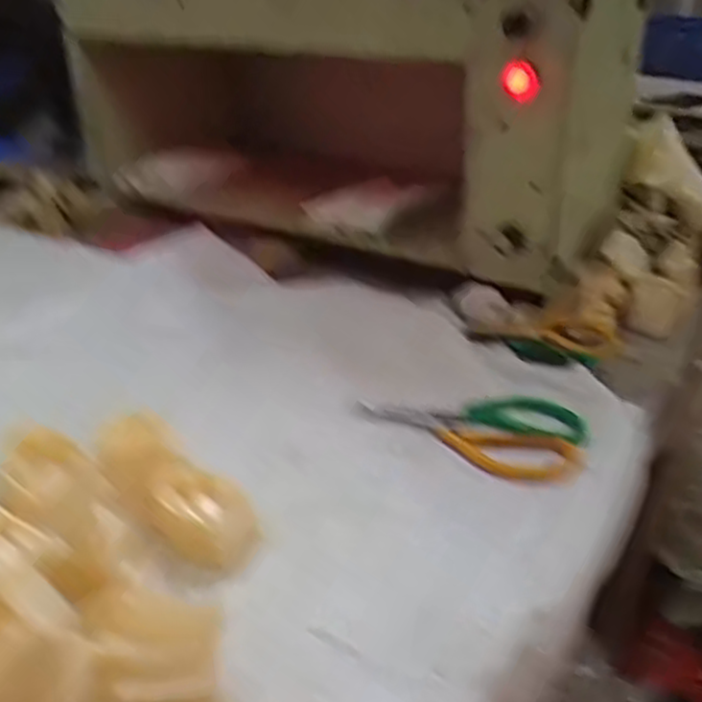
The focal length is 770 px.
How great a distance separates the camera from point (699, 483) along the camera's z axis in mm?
1083

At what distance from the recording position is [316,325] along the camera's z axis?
0.782 metres

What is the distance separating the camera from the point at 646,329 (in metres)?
0.774

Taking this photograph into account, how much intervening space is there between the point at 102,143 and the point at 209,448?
66.3 centimetres

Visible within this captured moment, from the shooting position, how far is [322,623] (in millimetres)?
458

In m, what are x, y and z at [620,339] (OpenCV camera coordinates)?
(0.267, -0.012, 0.753)

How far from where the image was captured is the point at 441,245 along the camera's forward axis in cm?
84.0

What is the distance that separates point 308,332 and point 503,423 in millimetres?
240

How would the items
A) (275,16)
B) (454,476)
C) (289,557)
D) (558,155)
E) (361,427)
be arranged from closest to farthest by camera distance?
1. (289,557)
2. (454,476)
3. (361,427)
4. (558,155)
5. (275,16)

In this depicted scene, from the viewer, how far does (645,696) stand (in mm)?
1178

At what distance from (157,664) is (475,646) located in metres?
0.184

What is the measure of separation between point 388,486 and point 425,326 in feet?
0.695

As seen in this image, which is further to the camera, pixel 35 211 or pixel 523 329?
pixel 35 211

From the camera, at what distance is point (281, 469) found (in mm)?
588

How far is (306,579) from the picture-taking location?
0.488 m

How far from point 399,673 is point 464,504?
0.508 feet

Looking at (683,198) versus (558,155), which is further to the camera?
(683,198)

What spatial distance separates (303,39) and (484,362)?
0.437 metres

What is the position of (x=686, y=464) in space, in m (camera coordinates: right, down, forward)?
(0.477, 0.162, 1.078)

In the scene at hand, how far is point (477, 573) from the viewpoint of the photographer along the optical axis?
489 mm

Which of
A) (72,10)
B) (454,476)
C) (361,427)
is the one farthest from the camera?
(72,10)

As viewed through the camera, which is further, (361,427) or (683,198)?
(683,198)

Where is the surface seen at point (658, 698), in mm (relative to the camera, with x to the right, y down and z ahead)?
(481, 545, 1173)
